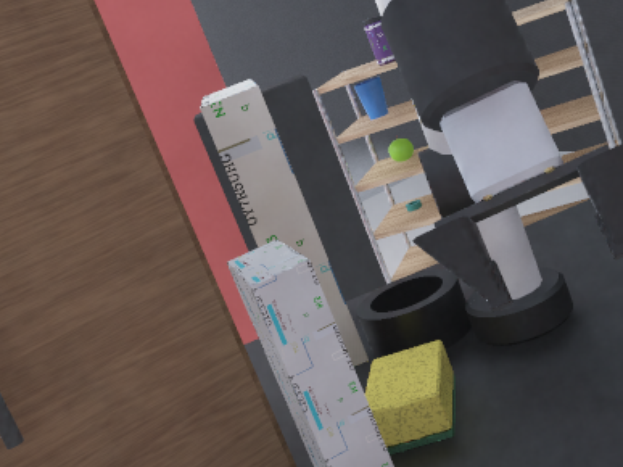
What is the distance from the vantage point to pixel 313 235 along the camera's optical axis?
84.3 centimetres

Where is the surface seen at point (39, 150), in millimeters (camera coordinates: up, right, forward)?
(56, -180, 604)

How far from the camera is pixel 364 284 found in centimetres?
206.1

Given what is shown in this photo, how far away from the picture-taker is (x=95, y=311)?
2.053 ft

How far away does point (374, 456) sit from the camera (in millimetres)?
582

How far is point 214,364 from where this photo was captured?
66.8cm

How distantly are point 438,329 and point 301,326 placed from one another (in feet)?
0.970

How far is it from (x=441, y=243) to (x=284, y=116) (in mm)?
1550

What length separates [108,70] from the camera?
0.624 metres

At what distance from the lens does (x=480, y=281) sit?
439mm

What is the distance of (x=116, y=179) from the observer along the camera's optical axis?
62.9cm

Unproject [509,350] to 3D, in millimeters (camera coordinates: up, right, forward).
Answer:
(-103, 174, 773)
